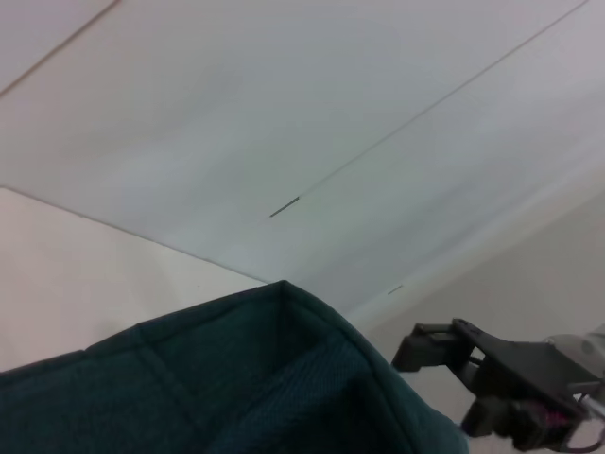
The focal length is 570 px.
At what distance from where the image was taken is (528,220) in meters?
1.39

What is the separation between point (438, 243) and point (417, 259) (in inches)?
2.35

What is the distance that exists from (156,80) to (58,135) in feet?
0.27

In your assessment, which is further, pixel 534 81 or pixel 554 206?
pixel 554 206

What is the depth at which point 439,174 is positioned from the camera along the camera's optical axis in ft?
2.78

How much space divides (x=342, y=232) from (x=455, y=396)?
830mm

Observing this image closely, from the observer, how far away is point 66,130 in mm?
421

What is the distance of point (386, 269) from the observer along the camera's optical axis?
1.16m

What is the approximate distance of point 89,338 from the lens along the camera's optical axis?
0.44m

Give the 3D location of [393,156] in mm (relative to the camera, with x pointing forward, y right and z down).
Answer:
(718, 121, -91)

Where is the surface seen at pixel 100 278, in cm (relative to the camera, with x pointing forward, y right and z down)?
(49.4, -16.7, 4.2)

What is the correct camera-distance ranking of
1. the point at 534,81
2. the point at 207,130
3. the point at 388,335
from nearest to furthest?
the point at 207,130, the point at 534,81, the point at 388,335

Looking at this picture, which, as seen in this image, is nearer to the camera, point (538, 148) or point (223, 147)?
point (223, 147)

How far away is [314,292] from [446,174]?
0.35 metres

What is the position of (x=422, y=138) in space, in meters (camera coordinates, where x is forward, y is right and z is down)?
(0.712, 0.155, -0.112)

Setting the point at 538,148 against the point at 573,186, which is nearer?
the point at 538,148

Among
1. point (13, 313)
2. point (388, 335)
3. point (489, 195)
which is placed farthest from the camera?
point (388, 335)

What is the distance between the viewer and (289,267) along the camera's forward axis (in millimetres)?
890

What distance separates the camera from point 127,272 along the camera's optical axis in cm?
53.9

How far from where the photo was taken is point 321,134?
59.1 cm

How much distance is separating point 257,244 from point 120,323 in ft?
0.97

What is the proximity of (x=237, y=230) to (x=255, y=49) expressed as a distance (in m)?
0.29

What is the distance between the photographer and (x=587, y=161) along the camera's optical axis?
1.16 meters
